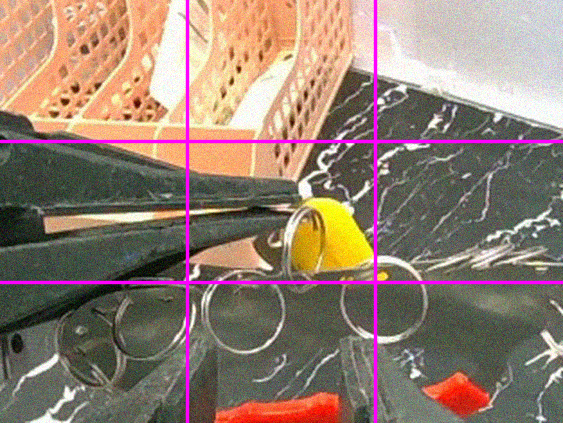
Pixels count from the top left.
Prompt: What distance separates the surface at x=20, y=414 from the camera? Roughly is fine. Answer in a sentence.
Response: It's about 49 cm away.

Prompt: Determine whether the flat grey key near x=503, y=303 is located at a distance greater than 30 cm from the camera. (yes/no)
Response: no

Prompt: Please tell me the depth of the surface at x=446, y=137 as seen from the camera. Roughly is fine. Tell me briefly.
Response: Estimated at 63 cm.

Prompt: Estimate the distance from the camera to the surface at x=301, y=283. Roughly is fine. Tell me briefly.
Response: Looks like 19 cm.

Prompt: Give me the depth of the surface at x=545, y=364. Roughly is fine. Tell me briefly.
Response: 44 cm from the camera.

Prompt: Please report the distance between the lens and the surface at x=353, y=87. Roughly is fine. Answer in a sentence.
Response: That's 72 cm.

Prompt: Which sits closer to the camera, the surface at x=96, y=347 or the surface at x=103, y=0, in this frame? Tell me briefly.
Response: Going with the surface at x=96, y=347.

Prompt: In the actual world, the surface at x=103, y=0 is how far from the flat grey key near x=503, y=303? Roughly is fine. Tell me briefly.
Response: Roughly 65 cm.

